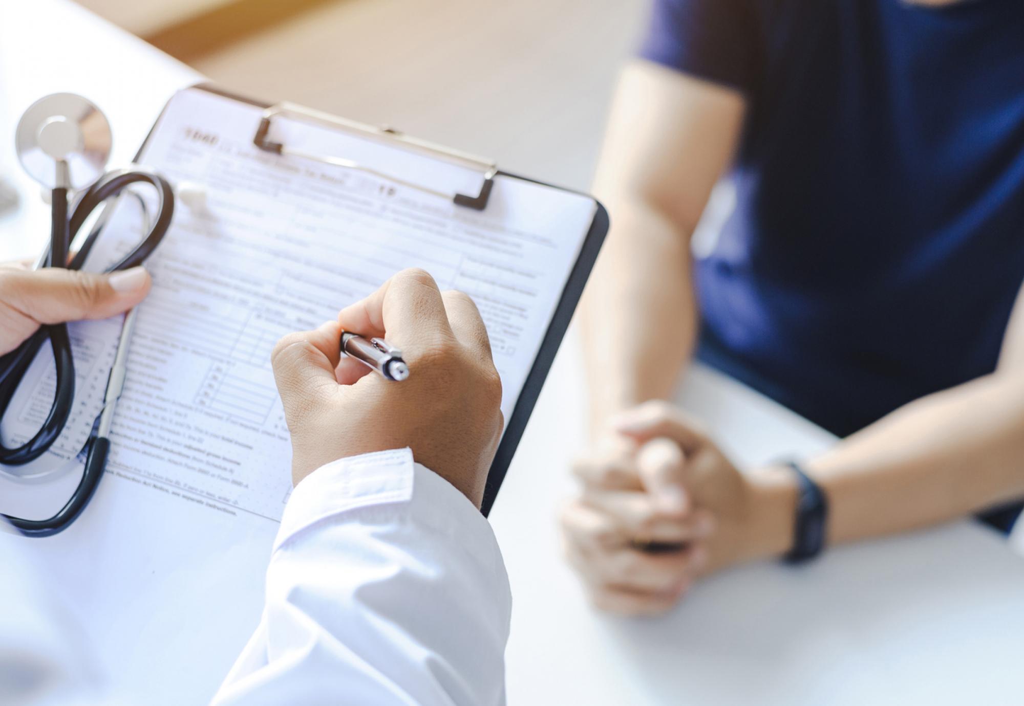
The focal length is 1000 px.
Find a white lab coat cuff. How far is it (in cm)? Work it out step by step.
Pixel: (384, 499)
Opposite edges: (292, 491), (484, 517)
Apparent size = √((484 − 292)² + (517 − 491)²) = 194 px
True size ≈ 8.1 cm
Distance = focal length × true size ÷ apparent size = 1000 × 8.1 ÷ 194 = 41.8 cm
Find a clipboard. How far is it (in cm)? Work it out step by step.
Pixel: (460, 201)
Opposite edges: (210, 83), (554, 357)
Apparent size = √((554 − 210)² + (357 − 83)²) = 440 px
True size ≈ 22.9 cm
Distance = focal length × true size ÷ apparent size = 1000 × 22.9 ÷ 440 = 52.0 cm
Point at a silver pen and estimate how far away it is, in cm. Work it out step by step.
Pixel: (376, 355)
Opposite edges: (341, 335), (407, 373)
Apparent size = √((407 − 341)² + (373 − 335)²) = 76 px
True size ≈ 3.3 cm
Distance = focal length × true size ÷ apparent size = 1000 × 3.3 ÷ 76 = 43.4 cm
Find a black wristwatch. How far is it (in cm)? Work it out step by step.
Pixel: (808, 519)
Opposite edges: (798, 463), (807, 559)
Apparent size = √((807 − 798)² + (559 − 463)²) = 96 px
True size ≈ 5.7 cm
Distance = focal length × true size ÷ apparent size = 1000 × 5.7 ÷ 96 = 59.4 cm
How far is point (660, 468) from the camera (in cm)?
60.3
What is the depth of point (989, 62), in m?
0.66
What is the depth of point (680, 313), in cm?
72.3
